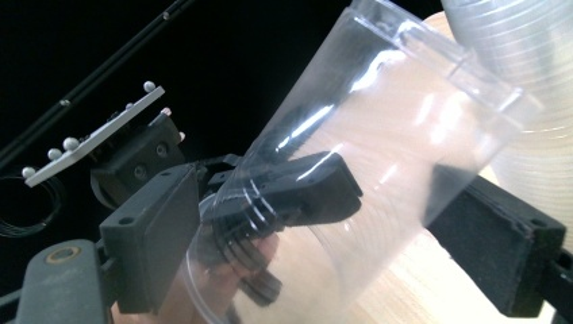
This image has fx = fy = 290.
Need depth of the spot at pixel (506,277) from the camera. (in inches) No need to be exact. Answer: Looks like 3 in.
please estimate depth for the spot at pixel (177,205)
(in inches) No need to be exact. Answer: I'd estimate 3 in.
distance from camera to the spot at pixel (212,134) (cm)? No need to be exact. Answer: I'd say 114 cm.
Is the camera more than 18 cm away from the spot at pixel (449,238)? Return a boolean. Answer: False
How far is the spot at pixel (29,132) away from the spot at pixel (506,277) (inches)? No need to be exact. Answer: They're about 40 in apart.
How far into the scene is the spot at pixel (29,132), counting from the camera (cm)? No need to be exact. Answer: Roughly 77 cm.
